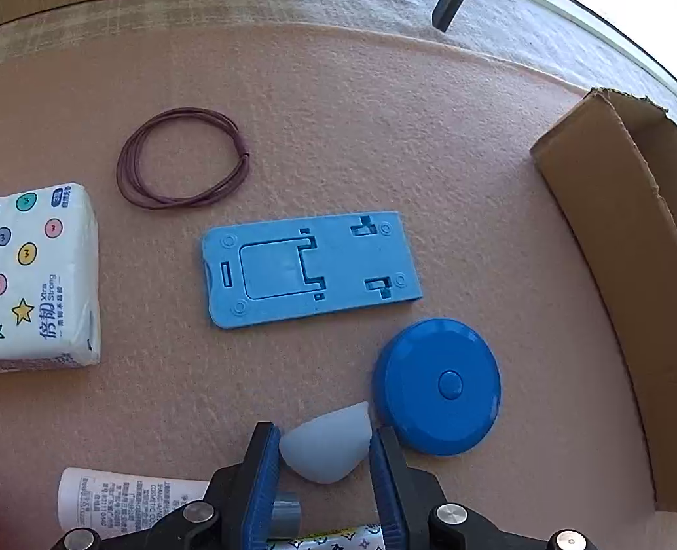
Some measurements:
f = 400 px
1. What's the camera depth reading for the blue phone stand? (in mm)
140
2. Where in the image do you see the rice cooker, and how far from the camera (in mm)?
Can't see any rice cooker.
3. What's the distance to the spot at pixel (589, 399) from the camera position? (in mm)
172
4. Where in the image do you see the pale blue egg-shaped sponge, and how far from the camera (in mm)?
(327, 450), 115 millimetres
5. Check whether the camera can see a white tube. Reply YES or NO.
YES.
